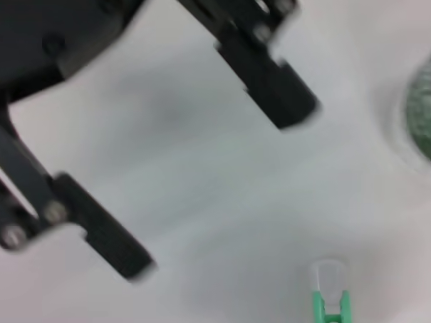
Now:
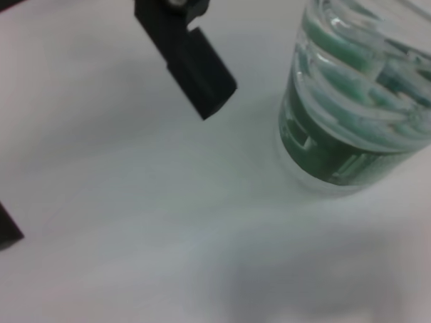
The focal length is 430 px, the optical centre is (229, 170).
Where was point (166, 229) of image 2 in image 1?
[288, 250]
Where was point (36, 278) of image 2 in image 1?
[165, 320]
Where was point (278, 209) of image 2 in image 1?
[404, 210]
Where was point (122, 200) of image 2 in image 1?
[236, 225]
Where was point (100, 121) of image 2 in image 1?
[196, 145]
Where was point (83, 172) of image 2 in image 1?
[190, 202]
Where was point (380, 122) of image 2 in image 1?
out of view
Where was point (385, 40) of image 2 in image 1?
out of view
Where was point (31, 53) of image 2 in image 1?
[109, 85]
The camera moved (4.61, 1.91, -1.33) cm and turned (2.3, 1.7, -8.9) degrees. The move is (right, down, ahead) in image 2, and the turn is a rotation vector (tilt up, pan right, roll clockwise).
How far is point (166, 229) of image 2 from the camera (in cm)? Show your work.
In image 1: (288, 250)
Lens distortion: small
Corrected for the turn = (288, 250) rotated by (-2.3, -1.7, 8.9) degrees = (261, 275)
Parallax in x = 261 - 166 = 95 px
Pixels from centre = 261 - 229 = 32 px
Depth = (focal length * move right - pixels from centre * move ahead) / parallax = (430 * 4.61 - 32 * (-1.33)) / 95 = (1982.3 - (-42.56)) / 95 = 2024.86 / 95 = 21.3 cm
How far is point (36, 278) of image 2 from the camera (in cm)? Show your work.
In image 1: (165, 320)
Lens distortion: small
Corrected for the turn = (165, 320) rotated by (-2.3, -1.7, 8.9) degrees = (127, 327)
Parallax in x = 127 - 36 = 91 px
Pixels from centre = 127 - 229 = -102 px
Depth = (focal length * move right - pixels from centre * move ahead) / parallax = (430 * 4.61 - (-102) * (-1.33)) / 91 = (1982.3 - 135.66) / 91 = 1846.64 / 91 = 20.3 cm
